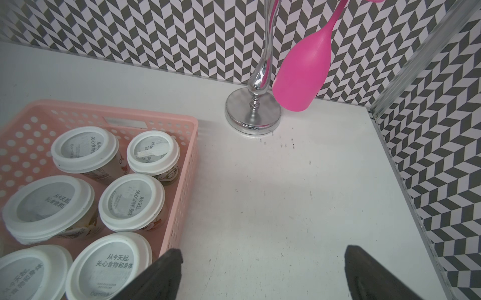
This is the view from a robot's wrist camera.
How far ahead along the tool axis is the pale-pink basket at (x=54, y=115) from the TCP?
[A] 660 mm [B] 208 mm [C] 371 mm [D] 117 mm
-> B
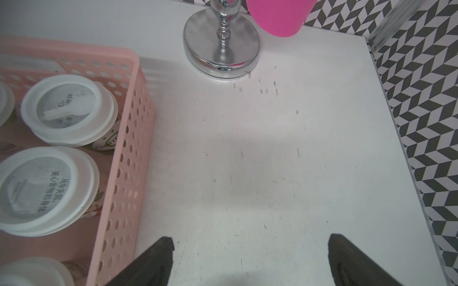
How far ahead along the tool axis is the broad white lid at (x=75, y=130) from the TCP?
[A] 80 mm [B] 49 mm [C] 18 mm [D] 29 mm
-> A
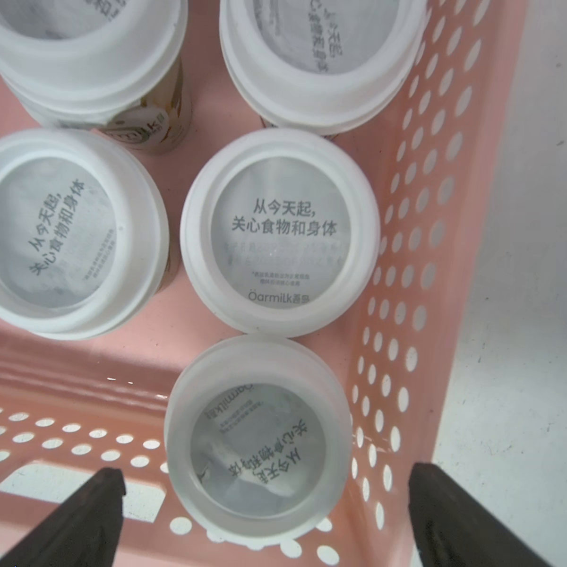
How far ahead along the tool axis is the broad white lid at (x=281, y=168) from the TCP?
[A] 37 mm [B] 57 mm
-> B
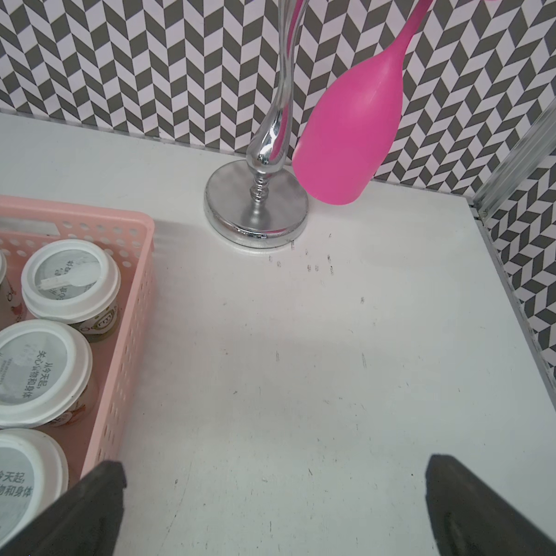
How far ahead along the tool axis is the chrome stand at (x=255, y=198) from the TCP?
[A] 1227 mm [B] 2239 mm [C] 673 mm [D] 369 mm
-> D
